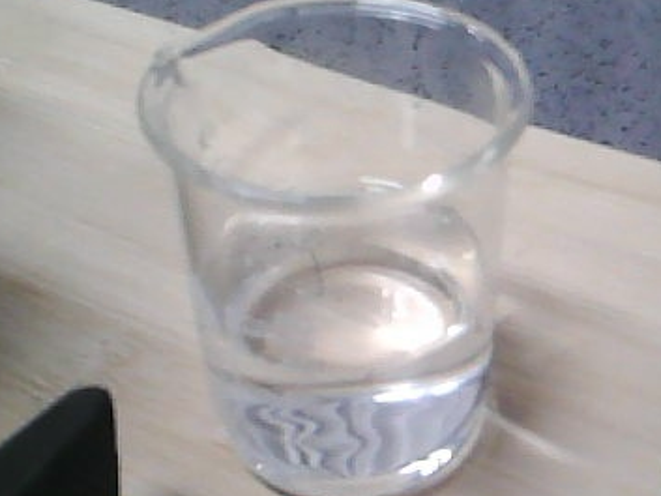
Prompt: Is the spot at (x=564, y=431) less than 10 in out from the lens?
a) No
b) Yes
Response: b)

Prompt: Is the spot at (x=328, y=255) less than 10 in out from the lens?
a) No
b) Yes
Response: b)

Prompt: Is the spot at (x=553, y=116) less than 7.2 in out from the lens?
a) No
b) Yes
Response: a)

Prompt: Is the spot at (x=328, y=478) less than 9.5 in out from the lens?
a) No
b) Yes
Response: b)

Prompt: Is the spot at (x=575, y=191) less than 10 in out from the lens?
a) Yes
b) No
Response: a)

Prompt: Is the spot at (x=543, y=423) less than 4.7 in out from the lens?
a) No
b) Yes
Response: a)

